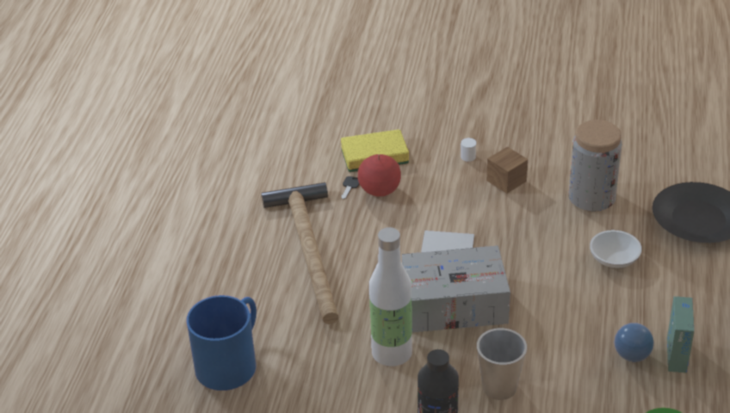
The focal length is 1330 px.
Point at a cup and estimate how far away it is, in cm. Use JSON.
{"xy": [501, 361], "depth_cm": 191.2}
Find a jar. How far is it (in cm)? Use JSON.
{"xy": [595, 165], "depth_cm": 213.1}
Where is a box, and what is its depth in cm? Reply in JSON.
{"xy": [457, 288], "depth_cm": 197.3}
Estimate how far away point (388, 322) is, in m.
1.89
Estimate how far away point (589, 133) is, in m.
2.13
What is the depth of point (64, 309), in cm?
206.3
